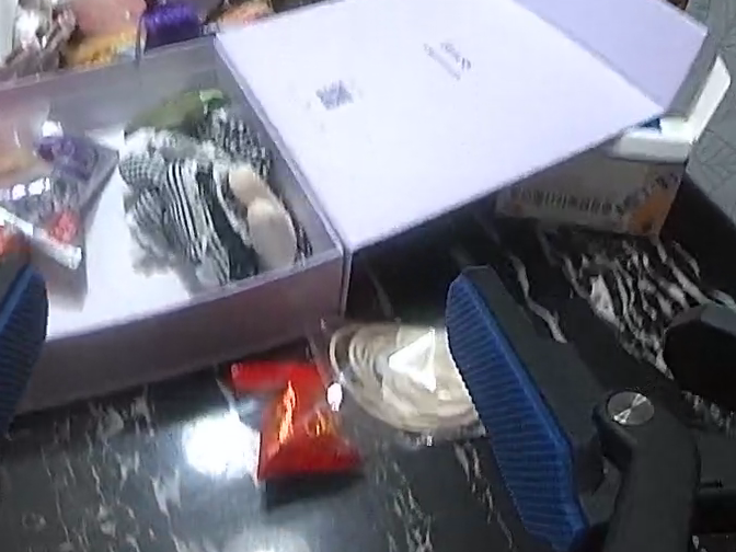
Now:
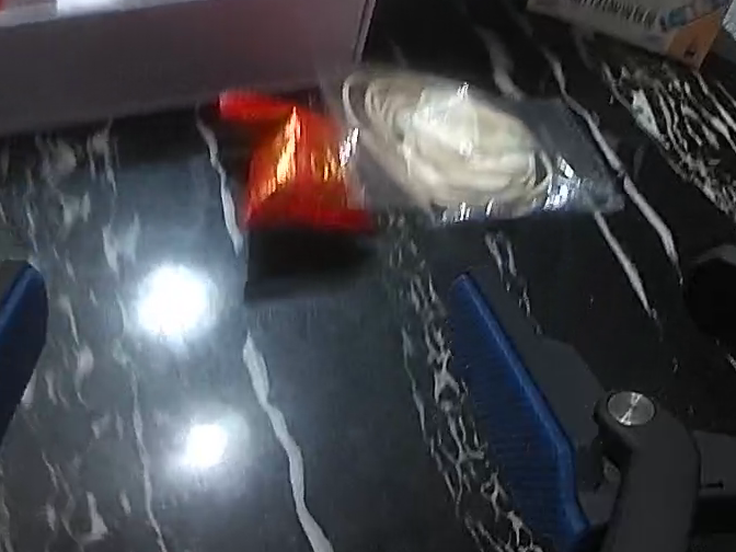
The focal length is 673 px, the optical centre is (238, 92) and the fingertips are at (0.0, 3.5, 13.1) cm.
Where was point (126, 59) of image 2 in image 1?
[153, 343]
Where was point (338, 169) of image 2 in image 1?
[327, 424]
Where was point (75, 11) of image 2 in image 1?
[108, 319]
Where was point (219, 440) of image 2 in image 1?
out of view
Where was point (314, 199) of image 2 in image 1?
[310, 452]
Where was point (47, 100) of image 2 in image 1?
[95, 378]
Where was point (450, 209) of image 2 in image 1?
[422, 435]
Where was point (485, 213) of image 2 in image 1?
[451, 434]
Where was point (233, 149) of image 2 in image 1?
[247, 403]
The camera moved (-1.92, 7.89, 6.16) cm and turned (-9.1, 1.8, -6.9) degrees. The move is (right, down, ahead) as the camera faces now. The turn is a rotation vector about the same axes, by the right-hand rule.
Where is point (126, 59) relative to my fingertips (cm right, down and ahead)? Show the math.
Match in image 1: (153, 343)
Lens distortion: too large to triangulate
Estimated depth ≈ 25.8 cm
Right of the camera = (x − centre x) × depth / focal length = (126 − 238) × 25.8 / 673 = -4.3 cm
Down from the camera = (y − centre y) × depth / focal length = (59 − 92) × 25.8 / 673 = -1.3 cm
From the fingertips = (right, down, depth) − fingertips = (-4.3, -1.3, 25.8) − (0.0, 3.5, 13.1) = (-4.3, -4.8, 12.7) cm
Between the fingers? no
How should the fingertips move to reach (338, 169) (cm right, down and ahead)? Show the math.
Match in image 1: (327, 424)
Lens distortion: too large to triangulate
Estimated depth ≈ 22.7 cm
Right of the camera = (x − centre x) × depth / focal length = (338 − 238) × 22.7 / 673 = 3.4 cm
Down from the camera = (y − centre y) × depth / focal length = (169 − 92) × 22.7 / 673 = 2.6 cm
From the fingertips = (right, down, depth) − fingertips = (3.4, 2.6, 22.7) − (0.0, 3.5, 13.1) = (3.4, -0.9, 9.6) cm
Between the fingers? no
